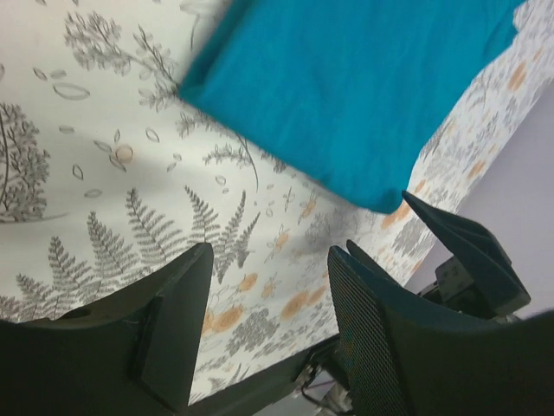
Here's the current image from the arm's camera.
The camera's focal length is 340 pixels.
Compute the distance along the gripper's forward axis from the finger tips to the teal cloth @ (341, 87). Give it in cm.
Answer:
9.8 cm
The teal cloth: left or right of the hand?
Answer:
right
